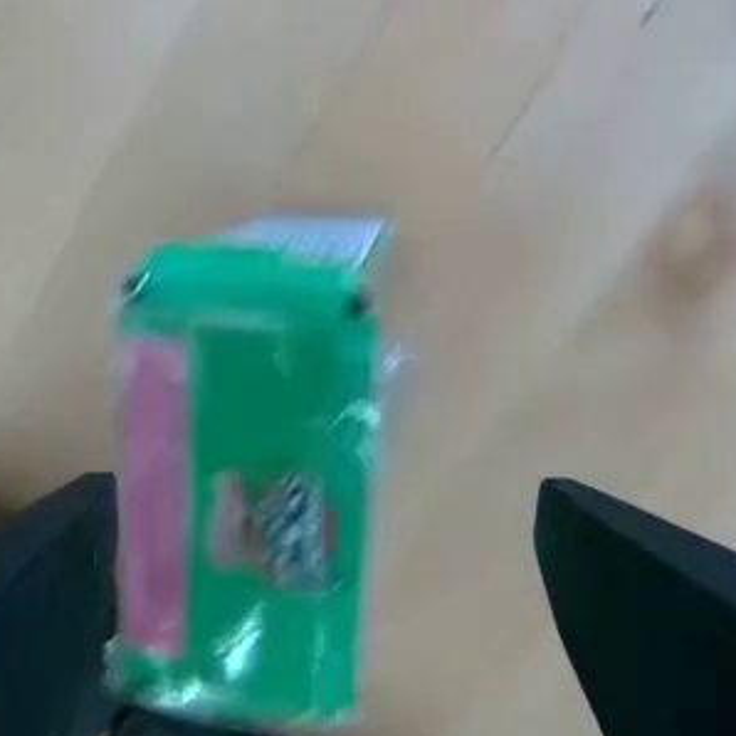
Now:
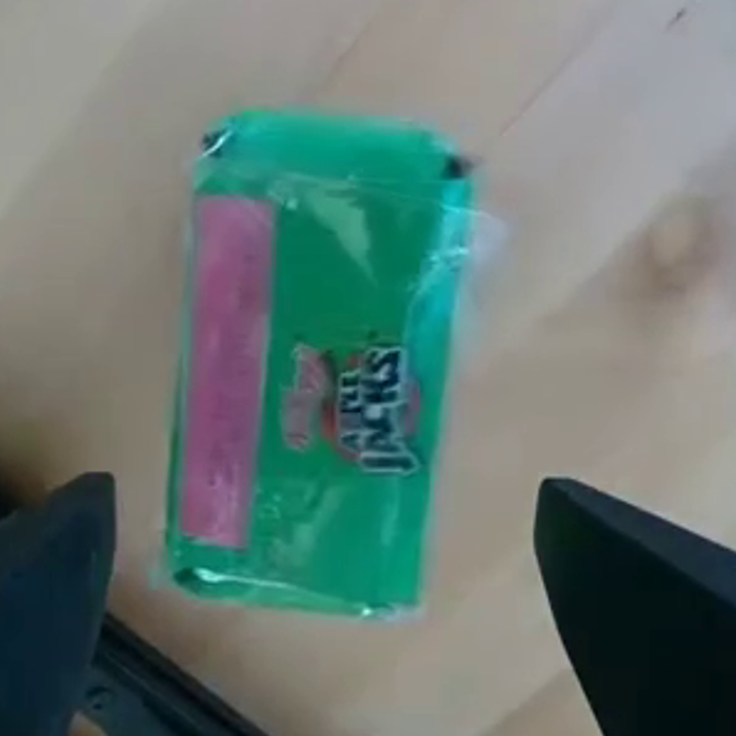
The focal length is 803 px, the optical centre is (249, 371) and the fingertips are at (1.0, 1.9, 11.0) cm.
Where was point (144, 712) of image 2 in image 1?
out of view
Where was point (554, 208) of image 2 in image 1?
[557, 224]
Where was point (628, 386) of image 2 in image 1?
[671, 390]
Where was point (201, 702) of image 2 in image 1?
out of view
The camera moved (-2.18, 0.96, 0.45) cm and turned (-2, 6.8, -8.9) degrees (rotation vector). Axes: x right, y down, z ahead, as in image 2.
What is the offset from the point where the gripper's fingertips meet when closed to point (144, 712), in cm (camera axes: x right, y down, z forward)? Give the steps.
Match in image 1: out of view, so can't triangulate
Depth ≈ 25.7 cm
Right of the camera = (x - centre x) · depth / focal length = (144 - 249) · 25.7 / 803 = -3.4 cm
Down from the camera = (y - centre y) · depth / focal length = (712 - 371) · 25.7 / 803 = 10.9 cm
Offset = (right, down, depth) - fingertips = (-3.4, 10.9, 25.7) - (1.0, 1.9, 11.0) = (-4.4, 9.0, 14.7) cm
Would closing now pinch that exact spot? no
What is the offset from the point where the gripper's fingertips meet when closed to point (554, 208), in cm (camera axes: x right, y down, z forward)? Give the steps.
Match in image 1: (557, 224)
Lens distortion: small
Without the rotation = (557, 224) rotated by (2, -6.8, 8.9) degrees = (474, 242)
Parallax in x = 474 - 554 = -80 px
Pixels from centre = 474 - 249 = 225 px
Depth = (focal length · move right - pixels from centre · move ahead) / parallax = (803 · (-2.18) - 225 · 0.45) / (-80) = (-1750.54 - 101.25) / (-80) = -1851.79 / (-80) = 23.1 cm
Right of the camera = (x - centre x) · depth / focal length = (554 - 249) · 23.1 / 803 = 8.8 cm
Down from the camera = (y - centre y) · depth / focal length = (208 - 371) · 23.1 / 803 = -4.7 cm
Offset = (right, down, depth) - fingertips = (8.8, -4.7, 23.1) - (1.0, 1.9, 11.0) = (7.8, -6.6, 12.1) cm
Would closing now pinch that exact spot? no
